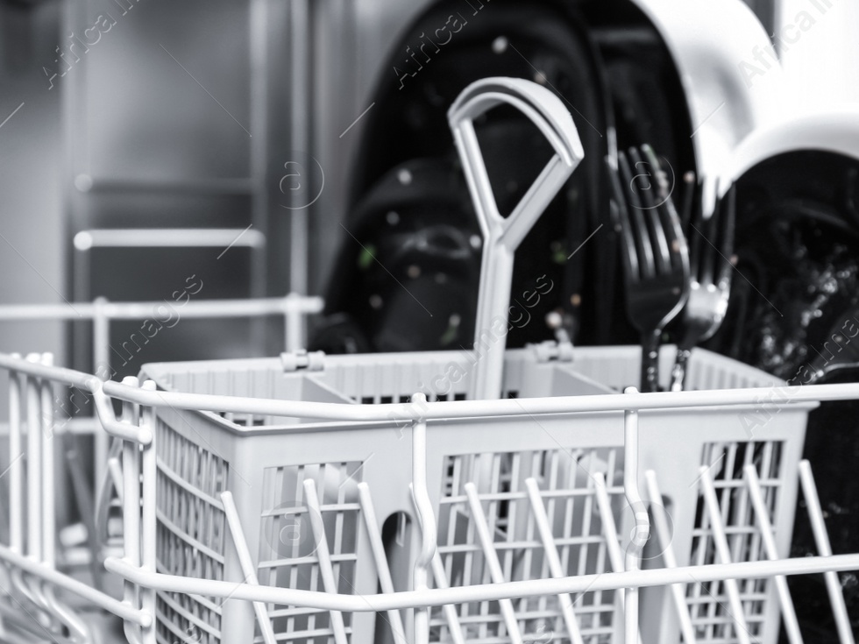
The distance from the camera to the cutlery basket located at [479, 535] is 785 millimeters.
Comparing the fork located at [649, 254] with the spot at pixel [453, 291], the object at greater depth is the spot at pixel [453, 291].
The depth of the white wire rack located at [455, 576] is 836 millimeters.
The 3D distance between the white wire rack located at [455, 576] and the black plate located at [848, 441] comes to 184 millimeters.
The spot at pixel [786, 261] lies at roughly 924 millimeters from the camera.
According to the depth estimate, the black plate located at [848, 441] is 899 millimeters from the camera.
